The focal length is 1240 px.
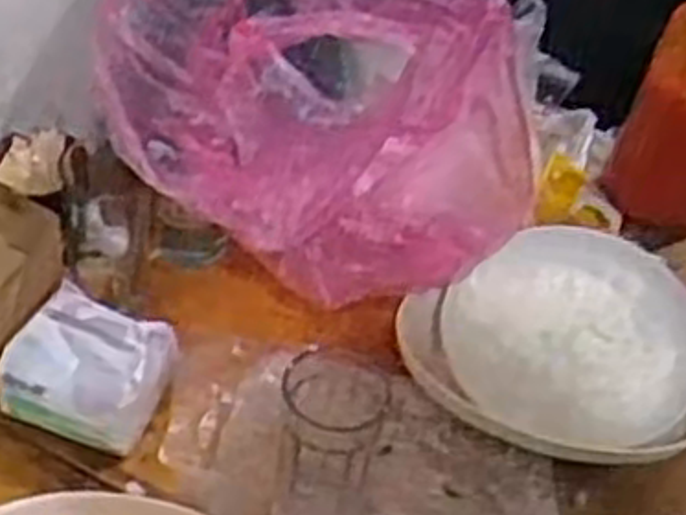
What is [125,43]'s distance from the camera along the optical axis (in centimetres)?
83.1

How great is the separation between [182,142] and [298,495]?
253mm

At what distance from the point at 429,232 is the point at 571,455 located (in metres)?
0.18

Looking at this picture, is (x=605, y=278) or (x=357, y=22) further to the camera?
(x=605, y=278)

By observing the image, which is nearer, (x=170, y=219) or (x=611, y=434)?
(x=611, y=434)

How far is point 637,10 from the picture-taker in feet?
4.16

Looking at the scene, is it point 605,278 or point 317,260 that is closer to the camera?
point 317,260

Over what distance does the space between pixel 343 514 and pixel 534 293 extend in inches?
8.92

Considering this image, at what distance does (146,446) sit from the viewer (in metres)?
0.89

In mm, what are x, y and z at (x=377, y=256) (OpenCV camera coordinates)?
(24, -1, 891)

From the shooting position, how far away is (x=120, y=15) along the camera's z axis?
32.73 inches

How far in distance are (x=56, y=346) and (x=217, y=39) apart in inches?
9.50

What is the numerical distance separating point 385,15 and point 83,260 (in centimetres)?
30.0

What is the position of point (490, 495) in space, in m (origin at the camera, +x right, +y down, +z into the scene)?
(0.102, 0.166, 0.886)

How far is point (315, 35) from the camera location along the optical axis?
847 mm

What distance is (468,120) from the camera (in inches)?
35.39

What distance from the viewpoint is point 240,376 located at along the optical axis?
0.91m

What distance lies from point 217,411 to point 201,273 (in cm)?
14.1

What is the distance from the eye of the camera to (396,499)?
34.17 inches

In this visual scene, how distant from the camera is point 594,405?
0.91 meters

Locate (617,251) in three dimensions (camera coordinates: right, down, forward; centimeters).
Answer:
(20.9, -0.5, 98.2)
